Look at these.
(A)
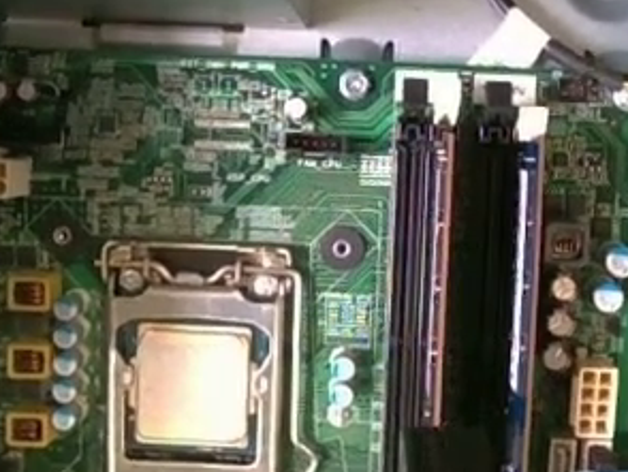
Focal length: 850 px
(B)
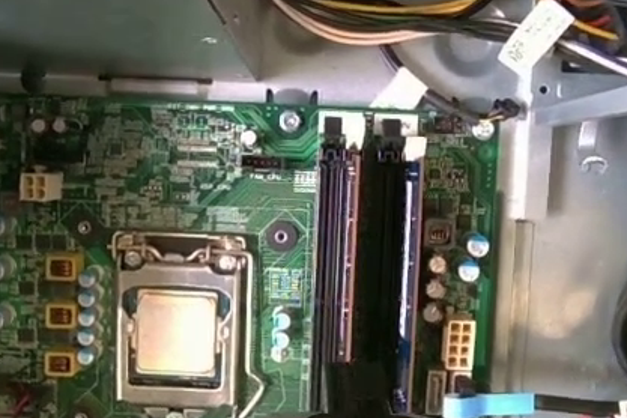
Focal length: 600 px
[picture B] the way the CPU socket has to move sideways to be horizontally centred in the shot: right.
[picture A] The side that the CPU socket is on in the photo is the left.
